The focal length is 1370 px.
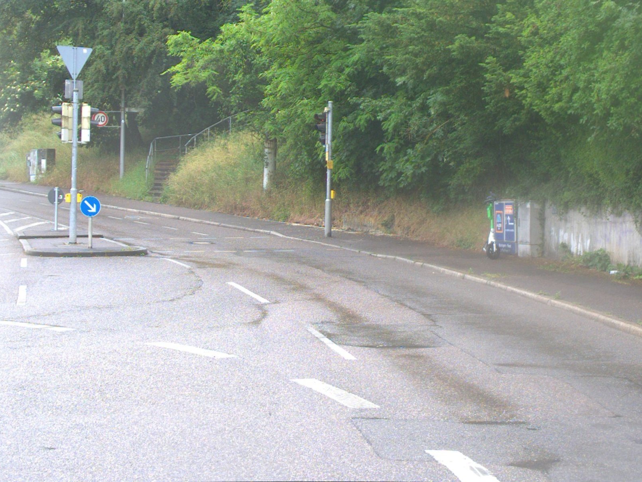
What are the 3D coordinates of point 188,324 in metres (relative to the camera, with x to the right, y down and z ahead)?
(-1.56, 0.97, 16.16)

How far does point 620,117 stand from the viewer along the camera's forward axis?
68.3ft

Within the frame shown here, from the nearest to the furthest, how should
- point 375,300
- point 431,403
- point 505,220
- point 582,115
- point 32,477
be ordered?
point 32,477 → point 431,403 → point 375,300 → point 582,115 → point 505,220

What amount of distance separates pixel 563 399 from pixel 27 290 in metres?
11.2

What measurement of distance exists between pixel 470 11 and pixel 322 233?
992 centimetres

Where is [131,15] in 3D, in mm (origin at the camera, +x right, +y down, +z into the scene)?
(-7115, -8401, 51456)

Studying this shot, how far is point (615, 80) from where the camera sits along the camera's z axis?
20029 millimetres

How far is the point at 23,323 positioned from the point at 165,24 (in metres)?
36.2

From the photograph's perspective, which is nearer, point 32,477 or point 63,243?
point 32,477

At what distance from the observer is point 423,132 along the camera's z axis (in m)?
30.9

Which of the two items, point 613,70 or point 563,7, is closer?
point 613,70

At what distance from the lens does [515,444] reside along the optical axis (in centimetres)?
898

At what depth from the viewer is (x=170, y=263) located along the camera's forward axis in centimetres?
2523

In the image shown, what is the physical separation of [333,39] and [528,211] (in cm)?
1093

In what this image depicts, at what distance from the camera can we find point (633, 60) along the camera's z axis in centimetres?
1909

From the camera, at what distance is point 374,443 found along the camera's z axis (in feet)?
28.9

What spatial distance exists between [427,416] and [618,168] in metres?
13.9

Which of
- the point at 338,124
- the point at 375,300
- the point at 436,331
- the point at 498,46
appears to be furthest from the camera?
the point at 338,124

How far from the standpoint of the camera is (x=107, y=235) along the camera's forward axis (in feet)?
109

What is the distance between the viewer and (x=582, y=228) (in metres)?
25.3

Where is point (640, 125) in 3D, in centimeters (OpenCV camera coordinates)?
(458, -164, 1973)

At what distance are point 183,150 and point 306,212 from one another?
52.8 feet

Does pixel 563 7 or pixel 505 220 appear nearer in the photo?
pixel 563 7
